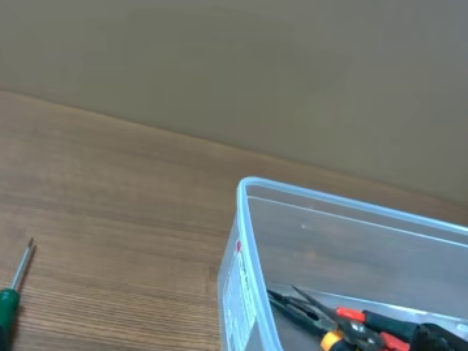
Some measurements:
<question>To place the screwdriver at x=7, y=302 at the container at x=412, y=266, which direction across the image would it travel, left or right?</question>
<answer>right</answer>
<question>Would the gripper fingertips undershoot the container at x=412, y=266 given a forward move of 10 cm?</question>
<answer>yep</answer>
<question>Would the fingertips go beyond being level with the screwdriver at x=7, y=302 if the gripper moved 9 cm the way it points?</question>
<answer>nope</answer>
